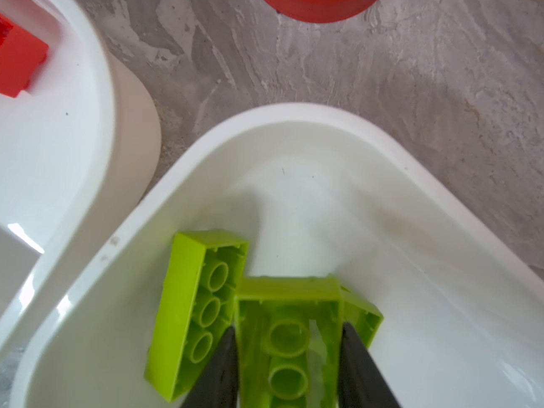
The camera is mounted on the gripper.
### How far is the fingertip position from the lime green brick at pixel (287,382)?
0.6 inches

